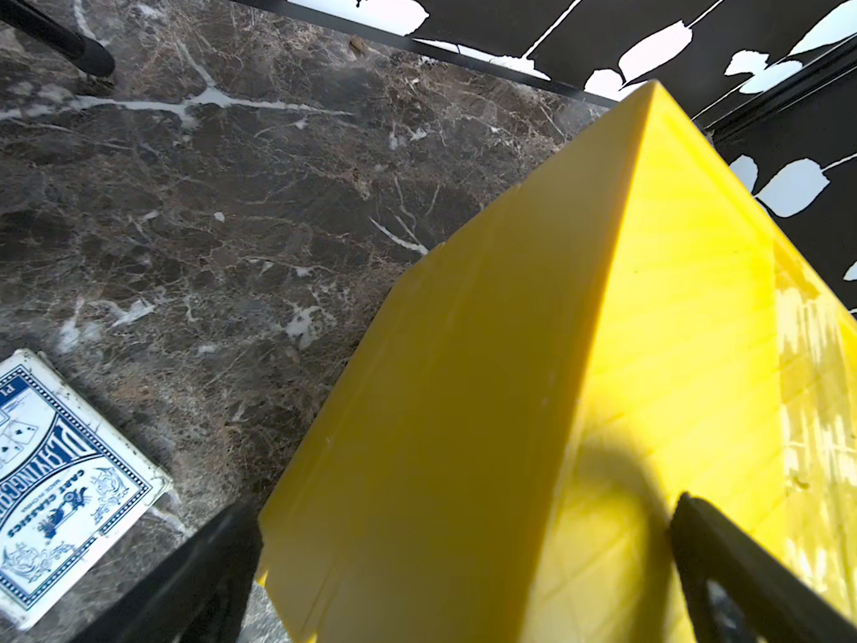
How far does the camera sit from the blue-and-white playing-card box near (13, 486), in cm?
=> About 18.4 centimetres.
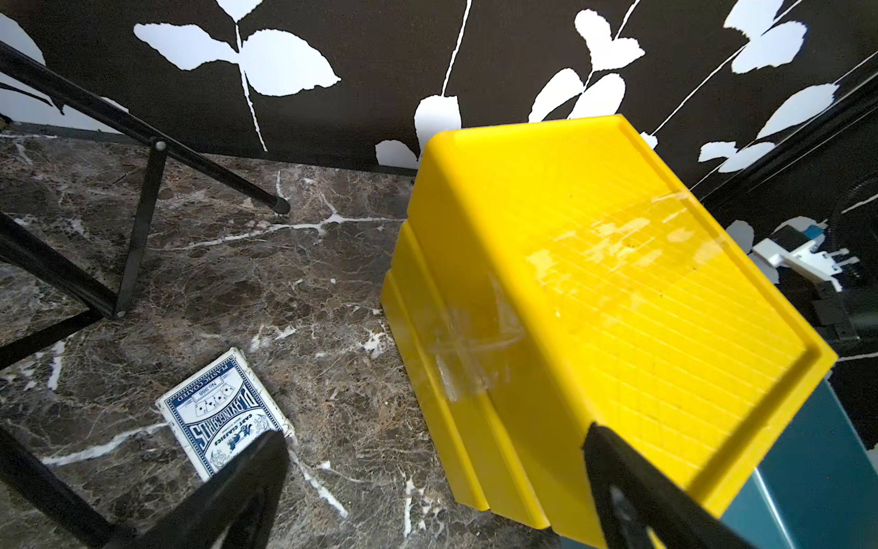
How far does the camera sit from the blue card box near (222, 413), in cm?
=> About 25.8 centimetres.
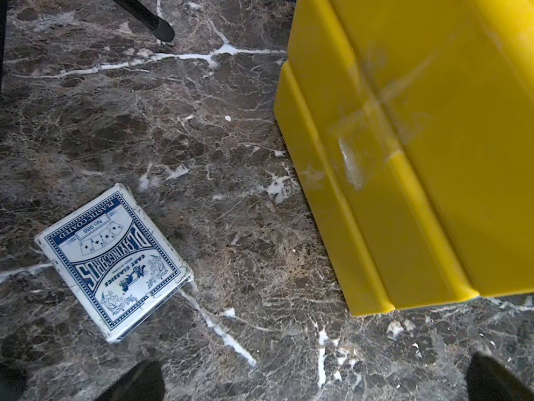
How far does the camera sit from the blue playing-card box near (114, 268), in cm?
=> About 22.8 centimetres.
